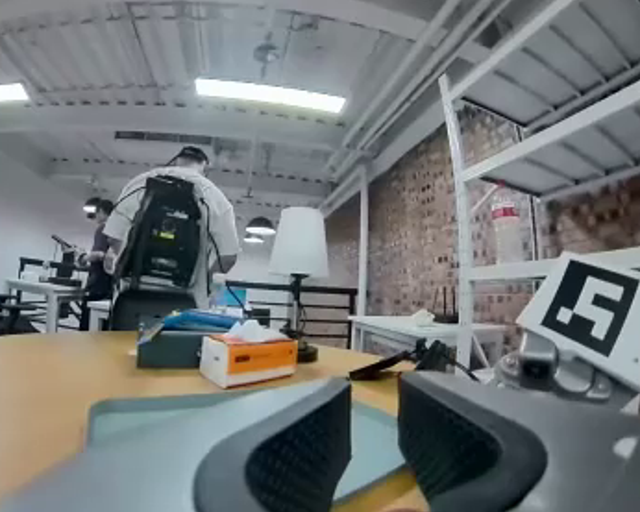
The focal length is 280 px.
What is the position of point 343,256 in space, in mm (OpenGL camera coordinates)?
(349, -1, -4207)

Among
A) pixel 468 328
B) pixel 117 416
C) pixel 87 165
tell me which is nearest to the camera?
pixel 117 416

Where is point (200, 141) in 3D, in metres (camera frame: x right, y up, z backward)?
(-1.618, 1.601, -3.442)

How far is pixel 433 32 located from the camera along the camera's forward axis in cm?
153.7

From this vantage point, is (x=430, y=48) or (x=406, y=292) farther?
(x=406, y=292)

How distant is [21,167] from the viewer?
2.85 metres

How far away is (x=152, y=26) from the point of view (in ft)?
5.45

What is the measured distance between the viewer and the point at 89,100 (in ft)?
7.89

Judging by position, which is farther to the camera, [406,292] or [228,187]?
[228,187]

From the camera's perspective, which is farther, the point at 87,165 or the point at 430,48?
the point at 87,165

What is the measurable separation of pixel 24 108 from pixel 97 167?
5.282 feet

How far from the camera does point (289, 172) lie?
14.387ft

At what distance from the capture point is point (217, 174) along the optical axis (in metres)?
4.29

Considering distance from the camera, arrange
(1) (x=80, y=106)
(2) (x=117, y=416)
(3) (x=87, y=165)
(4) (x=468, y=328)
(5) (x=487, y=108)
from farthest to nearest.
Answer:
(3) (x=87, y=165) > (1) (x=80, y=106) > (5) (x=487, y=108) > (4) (x=468, y=328) > (2) (x=117, y=416)

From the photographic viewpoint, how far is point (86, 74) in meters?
2.00

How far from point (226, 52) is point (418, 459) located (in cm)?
294.6

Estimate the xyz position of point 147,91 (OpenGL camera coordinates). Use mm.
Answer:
(-1890, 1871, -2460)

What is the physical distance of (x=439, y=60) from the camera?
1834 mm

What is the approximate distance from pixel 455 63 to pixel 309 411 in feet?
9.38

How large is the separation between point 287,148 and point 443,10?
2.71 m

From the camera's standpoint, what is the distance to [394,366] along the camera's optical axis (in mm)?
660

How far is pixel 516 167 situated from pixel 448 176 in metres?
1.37

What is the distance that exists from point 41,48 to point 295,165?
11.751ft
